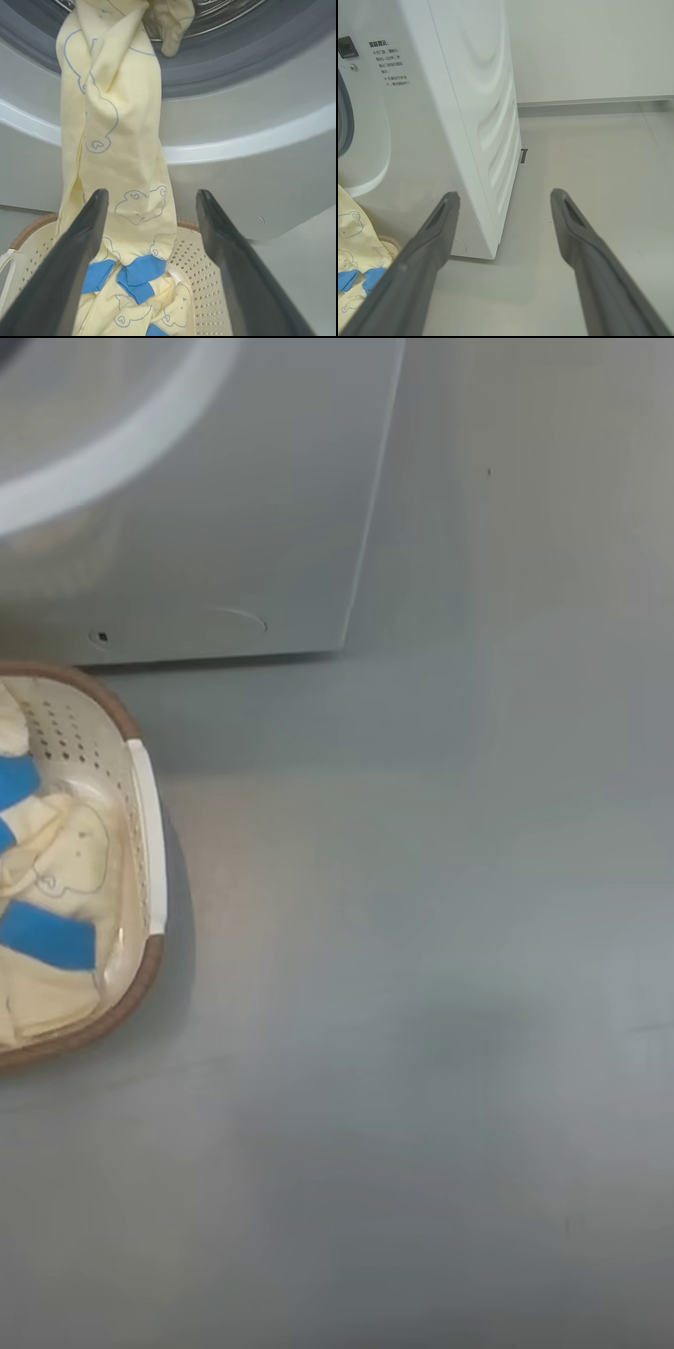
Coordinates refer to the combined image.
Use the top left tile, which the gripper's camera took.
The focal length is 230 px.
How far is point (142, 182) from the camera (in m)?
0.242
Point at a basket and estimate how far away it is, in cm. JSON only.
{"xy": [198, 270], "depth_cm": 36.8}
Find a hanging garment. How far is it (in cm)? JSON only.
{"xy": [114, 154], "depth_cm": 21.1}
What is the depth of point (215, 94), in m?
0.211
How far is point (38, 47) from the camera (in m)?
0.186
